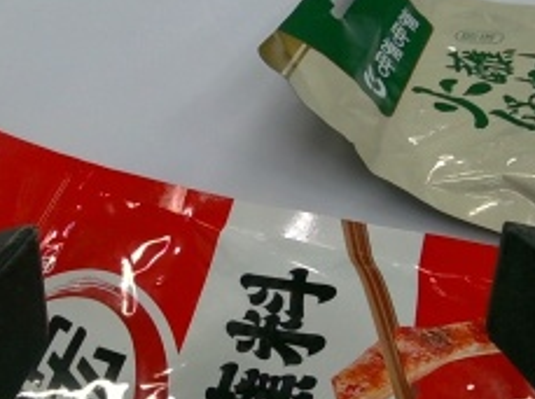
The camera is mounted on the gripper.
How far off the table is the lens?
About 5.5 in.
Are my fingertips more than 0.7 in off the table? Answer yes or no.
Yes.
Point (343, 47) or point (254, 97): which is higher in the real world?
Point (343, 47).
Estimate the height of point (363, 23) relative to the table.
About 0.7 in.
